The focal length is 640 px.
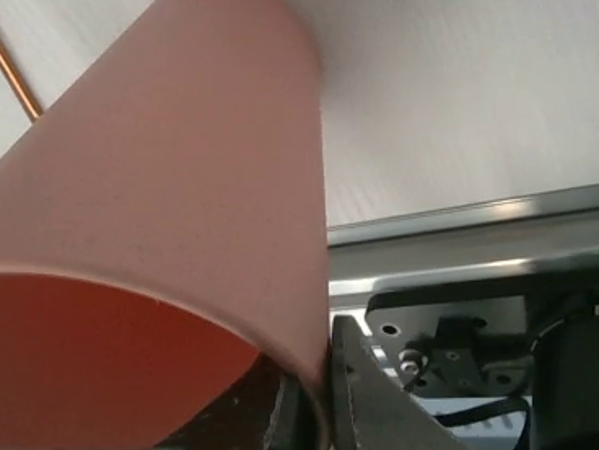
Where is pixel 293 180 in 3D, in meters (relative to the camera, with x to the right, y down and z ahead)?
(-0.001, -0.009, 0.137)

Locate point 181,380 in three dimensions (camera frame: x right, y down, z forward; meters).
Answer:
(-0.030, 0.039, 0.162)

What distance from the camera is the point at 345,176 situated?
0.243 metres

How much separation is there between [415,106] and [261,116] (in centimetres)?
8.5

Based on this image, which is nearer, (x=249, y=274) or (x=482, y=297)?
(x=249, y=274)

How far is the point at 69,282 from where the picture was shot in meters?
0.162

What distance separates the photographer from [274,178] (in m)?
0.131

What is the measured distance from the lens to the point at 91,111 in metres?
0.131

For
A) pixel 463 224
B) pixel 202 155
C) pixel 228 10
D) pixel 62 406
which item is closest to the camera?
pixel 202 155

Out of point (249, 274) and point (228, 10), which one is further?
point (228, 10)

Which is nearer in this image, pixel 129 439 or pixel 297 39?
pixel 129 439

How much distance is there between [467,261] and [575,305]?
0.143 ft

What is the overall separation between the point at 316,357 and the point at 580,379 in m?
0.136

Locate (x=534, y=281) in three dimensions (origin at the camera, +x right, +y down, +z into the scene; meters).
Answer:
(0.091, 0.022, 0.243)

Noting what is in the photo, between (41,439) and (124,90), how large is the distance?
7.8 centimetres

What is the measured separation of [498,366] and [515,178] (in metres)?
0.102

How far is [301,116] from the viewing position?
161mm

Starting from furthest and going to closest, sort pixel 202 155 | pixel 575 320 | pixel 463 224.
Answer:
pixel 463 224 > pixel 575 320 > pixel 202 155

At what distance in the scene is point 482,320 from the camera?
0.266 m

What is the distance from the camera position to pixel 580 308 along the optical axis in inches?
8.91

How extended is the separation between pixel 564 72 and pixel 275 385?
143 millimetres

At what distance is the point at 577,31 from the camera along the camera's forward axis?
179 millimetres

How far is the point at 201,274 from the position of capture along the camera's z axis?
101 millimetres
